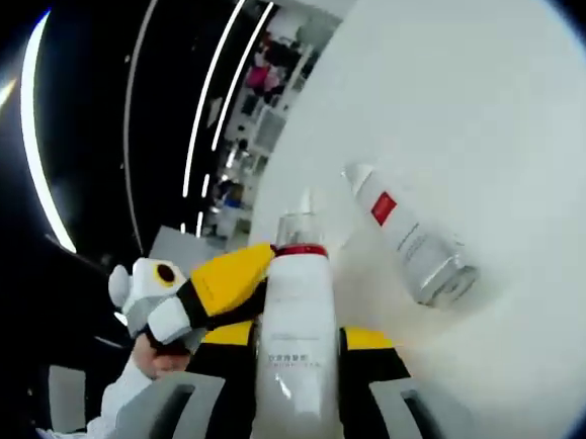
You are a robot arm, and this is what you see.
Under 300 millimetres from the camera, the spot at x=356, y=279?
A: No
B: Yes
B
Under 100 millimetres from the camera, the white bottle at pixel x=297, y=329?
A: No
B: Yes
B
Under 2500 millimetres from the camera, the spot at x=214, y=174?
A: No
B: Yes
A
